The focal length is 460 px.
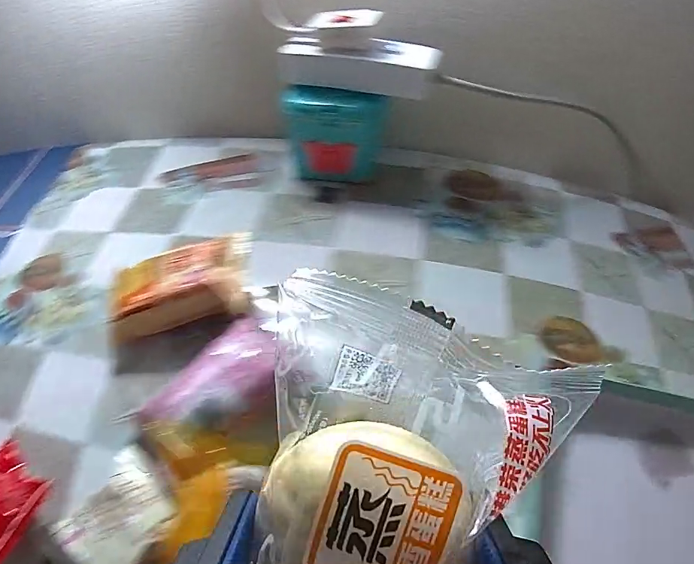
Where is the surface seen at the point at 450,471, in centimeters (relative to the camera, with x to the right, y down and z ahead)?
(1.9, 3.5, 8.0)

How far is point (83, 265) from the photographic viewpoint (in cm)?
34.5

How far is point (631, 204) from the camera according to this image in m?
0.413

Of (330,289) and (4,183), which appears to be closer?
(330,289)

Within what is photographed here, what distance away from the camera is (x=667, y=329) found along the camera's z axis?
0.321 m

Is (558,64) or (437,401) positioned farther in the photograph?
(558,64)

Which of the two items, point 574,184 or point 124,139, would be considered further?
point 124,139

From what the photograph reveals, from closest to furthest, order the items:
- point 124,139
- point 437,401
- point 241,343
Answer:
point 437,401 → point 241,343 → point 124,139

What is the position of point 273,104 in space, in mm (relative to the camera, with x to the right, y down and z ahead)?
(-72, -180, 434)

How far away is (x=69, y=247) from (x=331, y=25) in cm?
28.3

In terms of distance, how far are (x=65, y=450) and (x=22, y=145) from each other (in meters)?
0.446

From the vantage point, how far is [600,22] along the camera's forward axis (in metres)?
0.319

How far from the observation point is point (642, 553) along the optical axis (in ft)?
0.665

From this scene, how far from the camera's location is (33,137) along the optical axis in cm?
46.8

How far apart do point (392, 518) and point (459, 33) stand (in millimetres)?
396

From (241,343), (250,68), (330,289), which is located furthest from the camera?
(250,68)

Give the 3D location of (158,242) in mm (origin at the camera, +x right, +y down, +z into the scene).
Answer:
(-155, -38, 361)

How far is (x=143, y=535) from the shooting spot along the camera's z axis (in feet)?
0.644

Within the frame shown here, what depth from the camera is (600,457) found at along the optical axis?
0.246 meters

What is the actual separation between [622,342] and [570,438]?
0.344 feet

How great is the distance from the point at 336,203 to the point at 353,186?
0.098 feet

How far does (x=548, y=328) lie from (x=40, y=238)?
44.6 cm

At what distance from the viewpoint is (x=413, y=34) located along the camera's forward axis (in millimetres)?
365
